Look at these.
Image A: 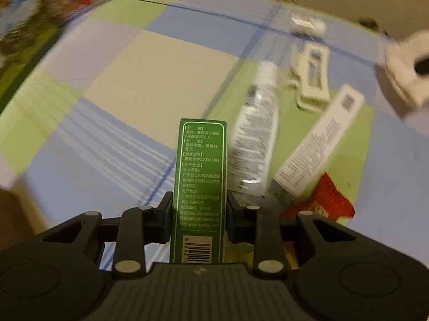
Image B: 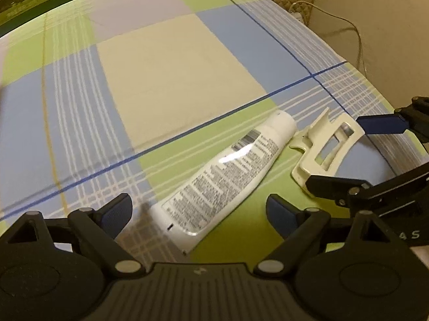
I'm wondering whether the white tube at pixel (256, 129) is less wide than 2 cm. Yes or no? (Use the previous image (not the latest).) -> no
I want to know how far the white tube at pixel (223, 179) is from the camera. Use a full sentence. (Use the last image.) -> The white tube at pixel (223, 179) has a depth from the camera of 17.9 cm.
